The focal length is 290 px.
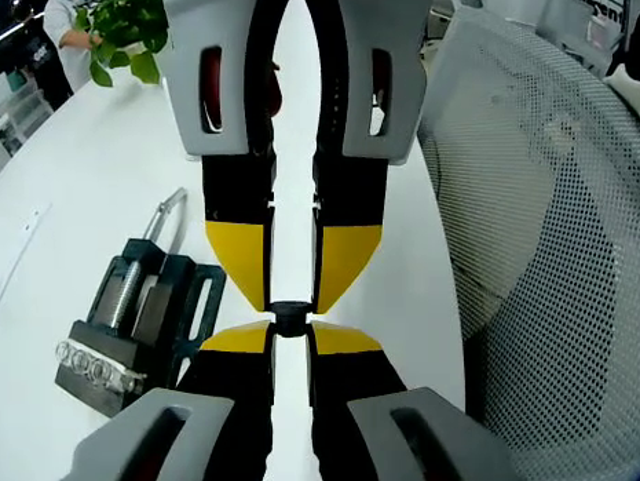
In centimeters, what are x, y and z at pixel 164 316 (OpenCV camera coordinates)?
(-11.2, 6.0, 18.9)

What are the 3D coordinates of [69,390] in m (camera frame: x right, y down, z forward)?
(-0.172, 0.120, 0.131)

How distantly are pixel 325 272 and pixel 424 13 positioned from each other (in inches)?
3.62

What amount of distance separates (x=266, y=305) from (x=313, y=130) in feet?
0.922

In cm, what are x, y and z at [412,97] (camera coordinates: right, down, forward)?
(2.9, -4.1, 7.7)

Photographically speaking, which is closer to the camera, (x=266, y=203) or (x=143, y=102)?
(x=266, y=203)

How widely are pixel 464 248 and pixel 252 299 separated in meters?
0.202

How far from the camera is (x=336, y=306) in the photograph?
21.2cm

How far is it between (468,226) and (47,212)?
0.583 metres

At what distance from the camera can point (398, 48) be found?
68 mm

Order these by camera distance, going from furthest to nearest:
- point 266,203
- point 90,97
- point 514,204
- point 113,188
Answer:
point 90,97, point 113,188, point 514,204, point 266,203

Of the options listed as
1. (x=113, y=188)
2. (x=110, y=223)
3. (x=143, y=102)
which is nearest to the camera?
(x=110, y=223)

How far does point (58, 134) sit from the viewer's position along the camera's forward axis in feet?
1.692

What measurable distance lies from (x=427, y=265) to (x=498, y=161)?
11.2cm

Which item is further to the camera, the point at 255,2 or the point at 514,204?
the point at 514,204

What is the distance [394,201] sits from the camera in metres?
0.265

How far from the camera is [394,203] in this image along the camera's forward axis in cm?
26.5

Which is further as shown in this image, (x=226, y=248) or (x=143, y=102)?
(x=143, y=102)

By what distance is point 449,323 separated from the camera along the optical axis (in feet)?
0.638

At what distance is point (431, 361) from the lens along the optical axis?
18.0 centimetres

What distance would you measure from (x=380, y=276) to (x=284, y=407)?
119mm

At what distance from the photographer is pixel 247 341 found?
3.68 inches

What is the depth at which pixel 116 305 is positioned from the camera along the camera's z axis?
18.4 centimetres
